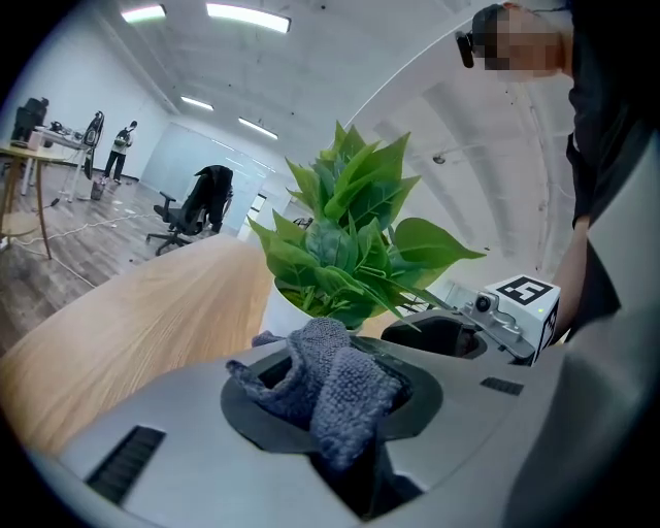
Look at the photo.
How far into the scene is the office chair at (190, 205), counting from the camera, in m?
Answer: I'd say 1.275 meters.
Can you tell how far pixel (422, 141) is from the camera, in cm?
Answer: 250.4 centimeters from the camera.
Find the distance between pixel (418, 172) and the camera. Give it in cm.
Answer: Roughly 348.7 centimeters.
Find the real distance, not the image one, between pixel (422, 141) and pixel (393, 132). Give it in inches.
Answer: I'd say 25.9 inches.
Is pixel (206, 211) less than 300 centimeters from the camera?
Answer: Yes.
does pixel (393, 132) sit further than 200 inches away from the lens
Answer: No.
